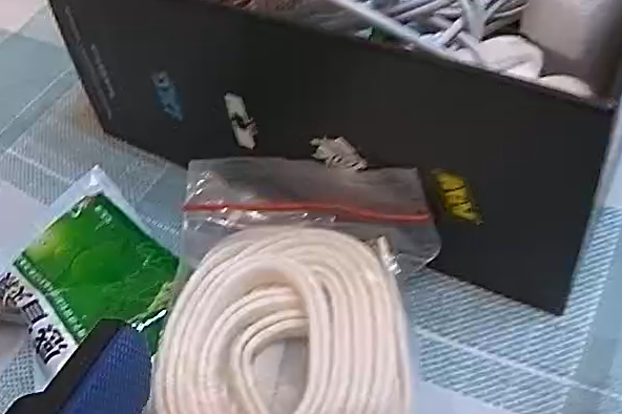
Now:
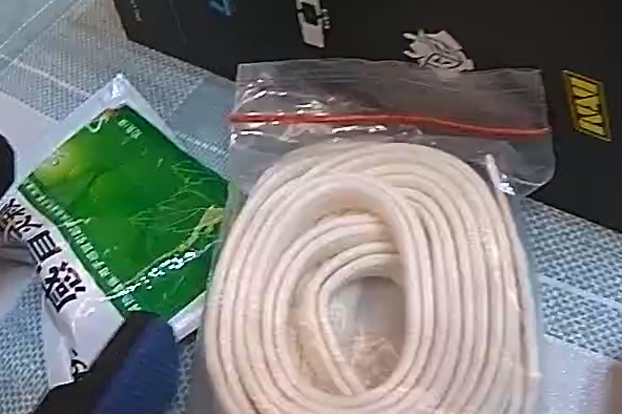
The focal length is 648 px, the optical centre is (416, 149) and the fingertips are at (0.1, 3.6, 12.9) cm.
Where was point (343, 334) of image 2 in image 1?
[262, 381]
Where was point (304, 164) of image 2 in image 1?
[237, 246]
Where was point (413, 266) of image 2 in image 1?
[315, 329]
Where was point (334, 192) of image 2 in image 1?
[258, 270]
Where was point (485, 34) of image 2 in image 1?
[373, 139]
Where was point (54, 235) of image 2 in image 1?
[42, 303]
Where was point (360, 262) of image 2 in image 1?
[278, 325]
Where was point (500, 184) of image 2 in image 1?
[389, 263]
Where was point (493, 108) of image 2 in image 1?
[383, 199]
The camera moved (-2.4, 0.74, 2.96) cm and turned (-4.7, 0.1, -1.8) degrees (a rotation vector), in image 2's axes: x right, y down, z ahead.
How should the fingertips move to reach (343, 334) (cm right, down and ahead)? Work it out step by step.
Same point in image 1: (262, 381)
Lens distortion: too large to triangulate
Estimated depth: about 11.5 cm
Right of the camera = (x - centre x) * depth / focal length = (343 - 416) * 11.5 / 648 = -1.3 cm
Down from the camera = (y - centre y) * depth / focal length = (334 - 149) * 11.5 / 648 = 3.3 cm
Offset = (right, down, depth) - fingertips = (-1.3, 3.3, 11.5) - (0.1, 3.6, 12.9) = (-1.4, -0.3, -1.4) cm
Between the fingers? yes
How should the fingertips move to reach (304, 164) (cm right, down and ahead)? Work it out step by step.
Same point in image 1: (237, 246)
Lens distortion: too large to triangulate
Estimated depth: about 13.6 cm
Right of the camera = (x - centre x) * depth / focal length = (304 - 416) * 13.6 / 648 = -2.4 cm
Down from the camera = (y - centre y) * depth / focal length = (164 - 149) * 13.6 / 648 = 0.3 cm
Offset = (right, down, depth) - fingertips = (-2.4, 0.3, 13.6) - (0.1, 3.6, 12.9) = (-2.5, -3.3, 0.7) cm
Between the fingers? no
